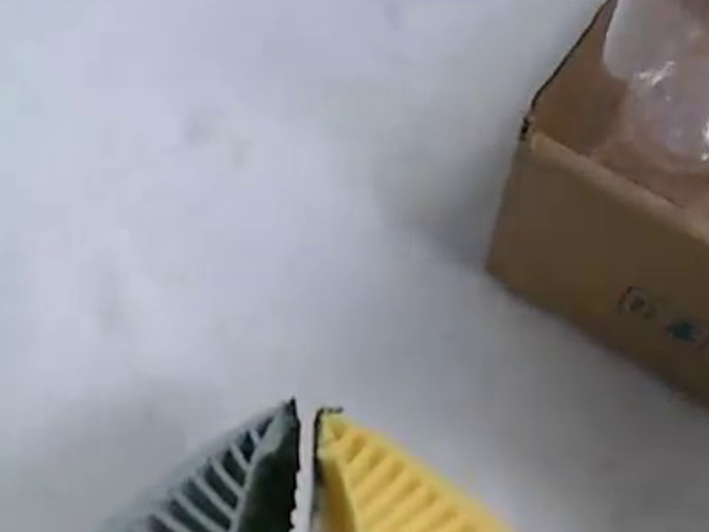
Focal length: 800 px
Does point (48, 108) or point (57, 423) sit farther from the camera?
point (48, 108)

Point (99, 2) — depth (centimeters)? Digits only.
25.0

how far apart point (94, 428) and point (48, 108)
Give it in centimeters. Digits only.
9.9

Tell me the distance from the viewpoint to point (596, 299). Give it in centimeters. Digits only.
17.9

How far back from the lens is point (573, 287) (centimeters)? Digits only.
18.2

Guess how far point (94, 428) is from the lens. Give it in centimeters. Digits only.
18.2

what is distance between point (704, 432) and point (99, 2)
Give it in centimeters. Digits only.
20.9

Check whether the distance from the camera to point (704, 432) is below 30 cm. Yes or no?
Yes

